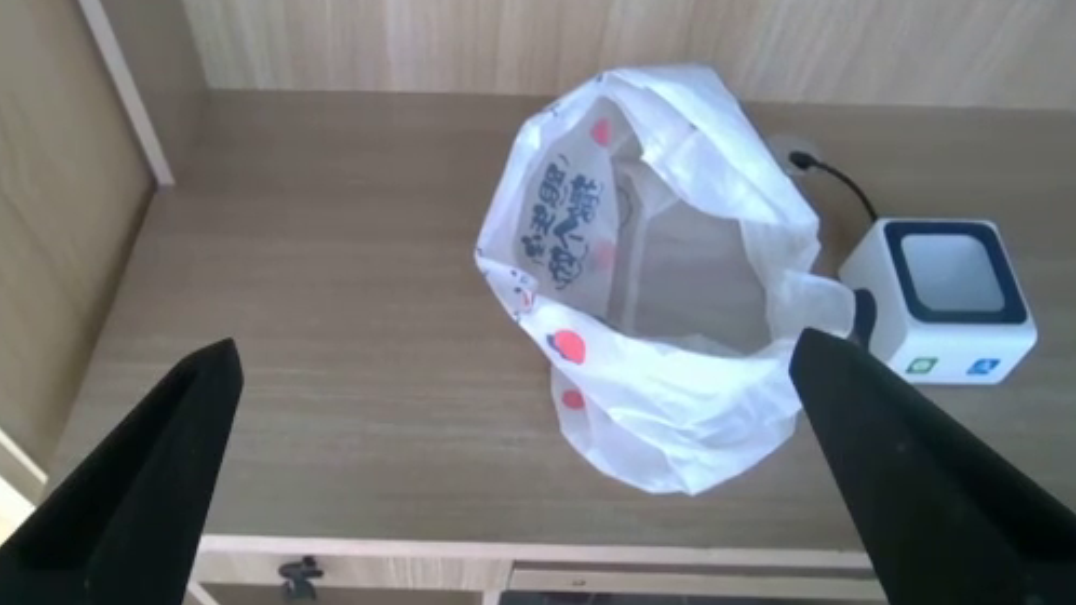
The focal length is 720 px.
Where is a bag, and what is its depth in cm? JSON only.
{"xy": [664, 312], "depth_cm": 55.2}
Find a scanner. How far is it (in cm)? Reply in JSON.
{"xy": [943, 301], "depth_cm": 49.7}
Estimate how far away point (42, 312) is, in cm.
50.1
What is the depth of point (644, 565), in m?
0.506
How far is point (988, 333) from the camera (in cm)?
48.7
